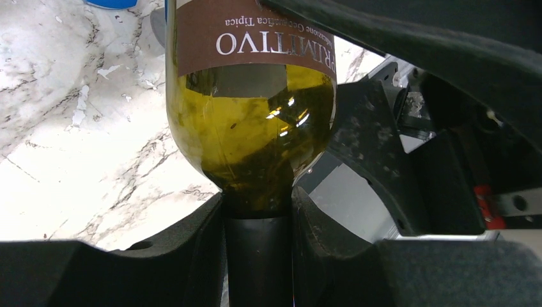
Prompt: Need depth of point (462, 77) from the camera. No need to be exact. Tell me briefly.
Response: The camera sees point (462, 77) at a depth of 7 cm.

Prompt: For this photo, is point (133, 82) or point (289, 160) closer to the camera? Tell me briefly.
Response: In the depth comparison of point (133, 82) and point (289, 160), the closer one is point (289, 160).

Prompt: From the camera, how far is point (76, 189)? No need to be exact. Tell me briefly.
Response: Point (76, 189) has a depth from the camera of 24 cm.

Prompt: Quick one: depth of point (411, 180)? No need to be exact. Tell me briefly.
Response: Along the camera's viewing axis, point (411, 180) is 16 cm out.

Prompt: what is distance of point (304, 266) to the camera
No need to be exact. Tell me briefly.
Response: The estimated depth of point (304, 266) from the camera is 8 cm.

